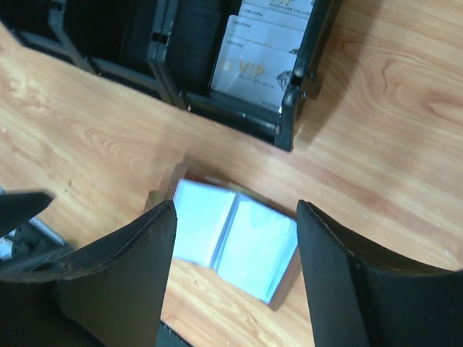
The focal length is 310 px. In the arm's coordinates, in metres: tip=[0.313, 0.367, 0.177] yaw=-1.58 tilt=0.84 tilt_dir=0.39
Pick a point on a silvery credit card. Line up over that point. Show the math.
Silvery credit card: at (296, 22)
Going straight down, the gripper lands at: (298, 172)
Gap right in the picture ≈ -0.001 m
Gap up in the picture ≈ 0.133 m
Picture right, in the arm's axes = (cos(yaw), sin(yaw)) = (cos(-1.58), sin(-1.58)) = (-0.009, -1.000)
Picture up, in the arm's axes = (-sin(yaw), cos(yaw)) = (1.000, -0.009)
Move = gap right × picture right + gap up × picture up = -0.001 × (-0.009, -1.000) + 0.133 × (1.000, -0.009) = (0.133, 0.000) m
Goal = tip + move = (0.313, 0.367) + (0.133, 0.000) = (0.446, 0.367) m
Length of the move = √(0.133² + 0.000²) = 0.133 m
Lined up before the move (within 0.02 m)? 0.133 ≥ 0.02, so no
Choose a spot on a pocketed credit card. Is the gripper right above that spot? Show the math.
Pocketed credit card: at (252, 75)
Going straight down, the gripper lands at: (298, 172)
Gap right in the picture ≈ -0.043 m
Gap up in the picture ≈ 0.092 m
Picture right, in the arm's axes = (cos(yaw), sin(yaw)) = (cos(-1.58), sin(-1.58)) = (-0.009, -1.000)
Picture up, in the arm's axes = (-sin(yaw), cos(yaw)) = (1.000, -0.009)
Move = gap right × picture right + gap up × picture up = -0.043 × (-0.009, -1.000) + 0.092 × (1.000, -0.009) = (0.092, 0.042) m
Goal = tip + move = (0.313, 0.367) + (0.092, 0.042) = (0.405, 0.409) m
Length of the move = √(0.092² + 0.042²) = 0.101 m
Lined up (within 0.02 m)? 0.101 ≥ 0.02, so no
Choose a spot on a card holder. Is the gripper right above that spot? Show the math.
Card holder: at (165, 43)
Going straight down, the gripper lands at: (298, 172)
Gap right in the picture ≈ -0.089 m
Gap up in the picture ≈ 0.108 m
Picture right, in the arm's axes = (cos(yaw), sin(yaw)) = (cos(-1.58), sin(-1.58)) = (-0.009, -1.000)
Picture up, in the arm's axes = (-sin(yaw), cos(yaw)) = (1.000, -0.009)
Move = gap right × picture right + gap up × picture up = -0.089 × (-0.009, -1.000) + 0.108 × (1.000, -0.009) = (0.109, 0.088) m
Goal = tip + move = (0.313, 0.367) + (0.109, 0.088) = (0.422, 0.455) m
Length of the move = √(0.109² + 0.088²) = 0.140 m
Lined up (within 0.02 m)? 0.140 ≥ 0.02, so no
